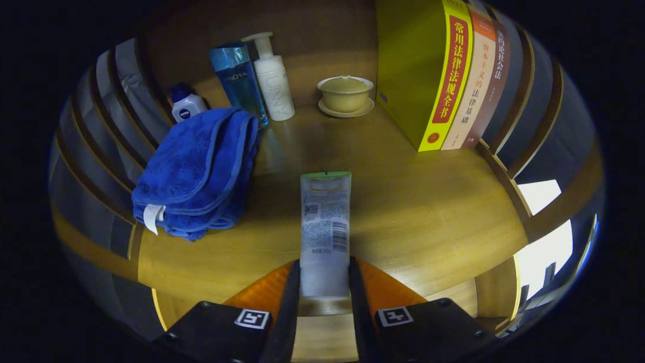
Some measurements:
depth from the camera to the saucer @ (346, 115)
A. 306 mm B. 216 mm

A.

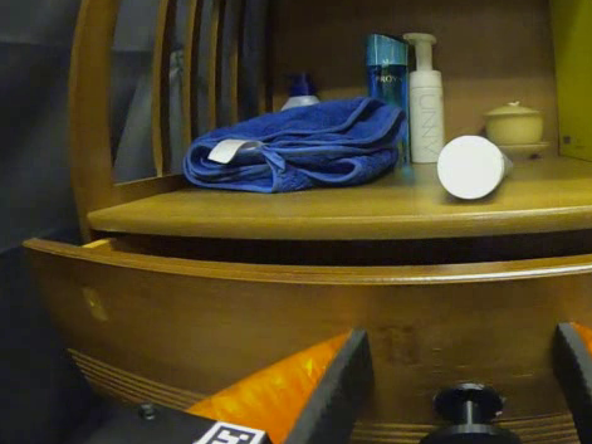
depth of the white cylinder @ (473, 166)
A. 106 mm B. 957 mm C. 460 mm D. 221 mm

D.

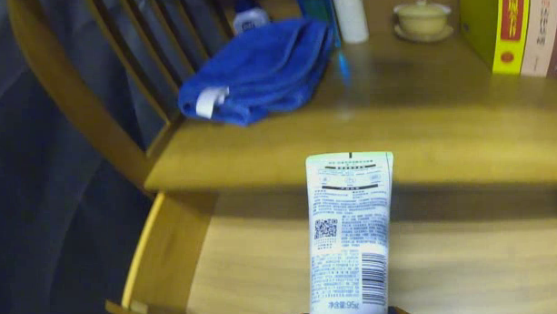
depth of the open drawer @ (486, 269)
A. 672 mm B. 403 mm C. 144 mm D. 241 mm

D.

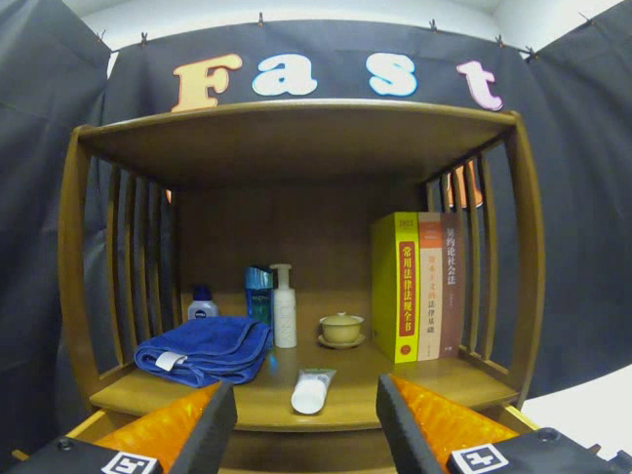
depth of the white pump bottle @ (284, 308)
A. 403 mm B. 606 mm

B.

